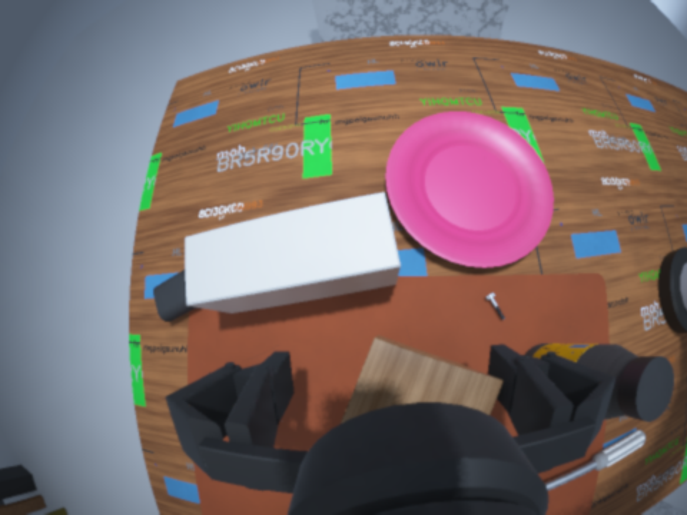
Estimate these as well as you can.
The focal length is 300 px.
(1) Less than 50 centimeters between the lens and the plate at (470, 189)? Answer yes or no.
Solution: yes
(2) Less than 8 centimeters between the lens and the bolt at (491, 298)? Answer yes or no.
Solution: no
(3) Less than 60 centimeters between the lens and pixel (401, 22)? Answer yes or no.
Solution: no
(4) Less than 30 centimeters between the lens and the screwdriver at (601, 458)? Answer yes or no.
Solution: yes
